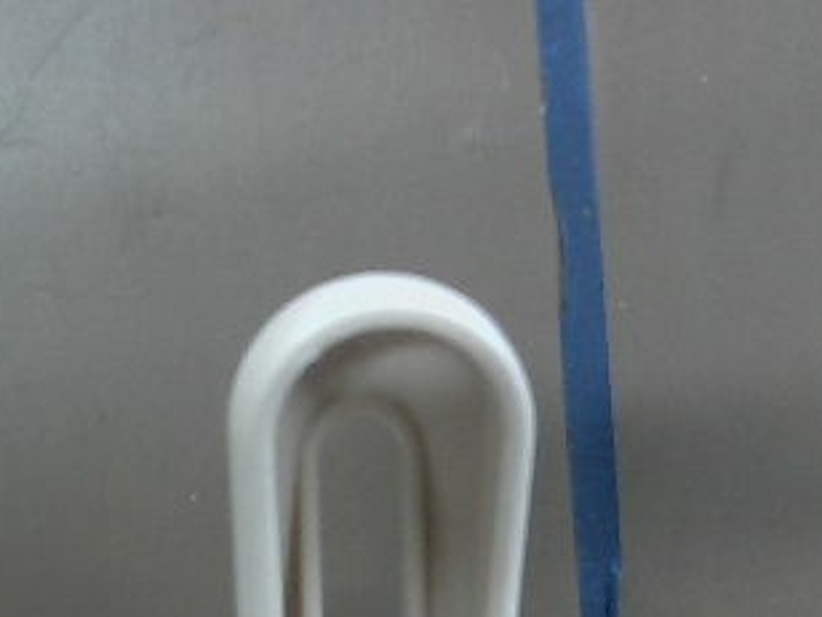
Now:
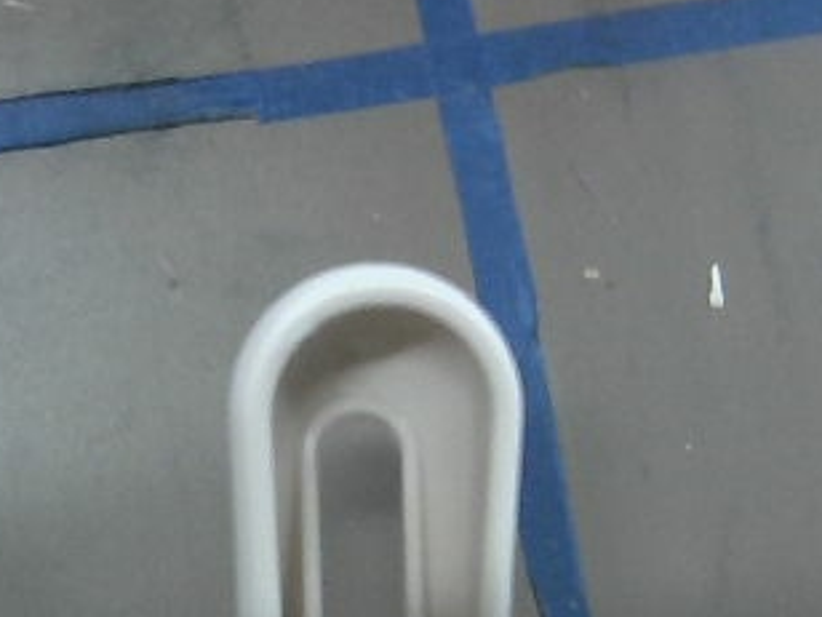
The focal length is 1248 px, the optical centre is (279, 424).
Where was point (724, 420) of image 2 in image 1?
[740, 55]
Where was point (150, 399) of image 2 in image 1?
[234, 8]
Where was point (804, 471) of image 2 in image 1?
[807, 105]
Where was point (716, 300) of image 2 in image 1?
out of view
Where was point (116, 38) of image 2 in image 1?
out of view
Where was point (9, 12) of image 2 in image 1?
out of view
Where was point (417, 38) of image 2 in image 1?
out of view
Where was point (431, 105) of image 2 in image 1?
out of view
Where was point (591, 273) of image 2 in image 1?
out of view
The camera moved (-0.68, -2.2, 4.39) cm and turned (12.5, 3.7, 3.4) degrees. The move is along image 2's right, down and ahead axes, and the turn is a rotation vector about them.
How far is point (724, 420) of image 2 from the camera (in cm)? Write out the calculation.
In image 1: (740, 55)
Lens distortion: small
Without the rotation = (740, 55) rotated by (-12.5, -3.7, -3.4) degrees = (620, 319)
Disparity in x = 620 - 724 = -104 px
Pixels from centre = 620 - 279 = 341 px
Depth = (focal length * move right - pixels from centre * move ahead) / disparity = (1248 * (-0.68) - 341 * 4.39) / (-104) = (-848.64 - 1496.99) / (-104) = -2345.63 / (-104) = 22.6 cm
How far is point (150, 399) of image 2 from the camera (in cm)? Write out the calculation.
In image 1: (234, 8)
Lens distortion: small
Without the rotation = (234, 8) rotated by (-12.5, -3.7, -3.4) degrees = (141, 298)
Disparity in y = 298 - 399 = -101 px
Pixels from centre = 298 - 424 = -126 px
Depth = (focal length * move down - pixels from centre * move ahead) / disparity = (1248 * (-2.2) - (-126) * 4.39) / (-101) = (-2745.6 - (-553.14)) / (-101) = -2192.46 / (-101) = 21.7 cm
